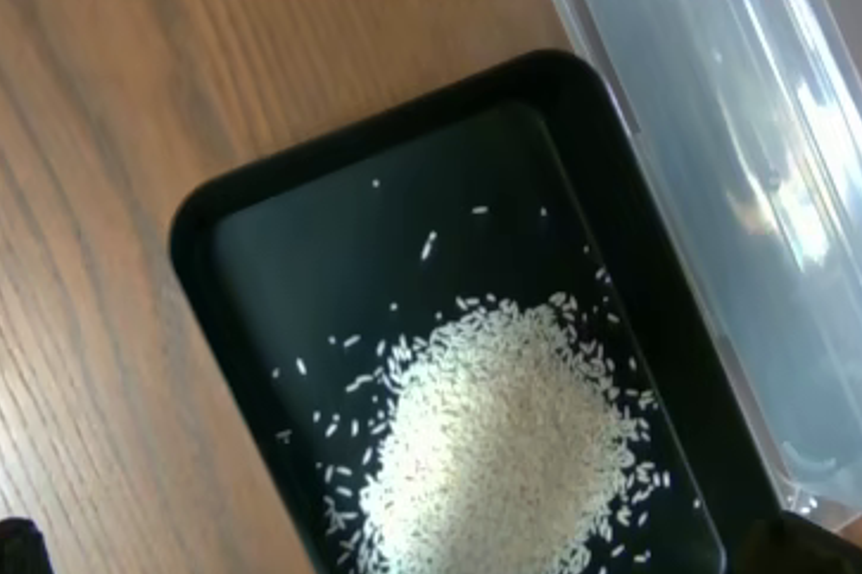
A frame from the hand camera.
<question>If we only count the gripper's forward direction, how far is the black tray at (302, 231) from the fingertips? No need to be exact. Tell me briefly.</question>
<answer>Roughly 22 cm.</answer>
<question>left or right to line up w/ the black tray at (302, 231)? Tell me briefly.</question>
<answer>Looks like left.</answer>
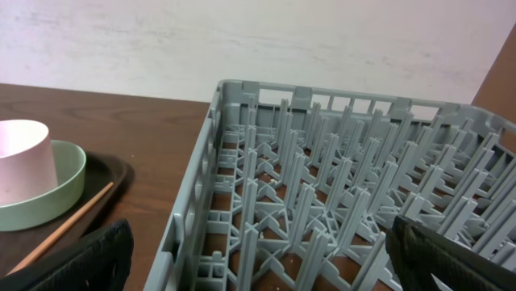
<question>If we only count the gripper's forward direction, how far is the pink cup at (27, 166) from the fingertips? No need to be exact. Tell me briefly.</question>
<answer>Roughly 14 cm.</answer>
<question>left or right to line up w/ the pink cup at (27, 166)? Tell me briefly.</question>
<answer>Looks like left.</answer>
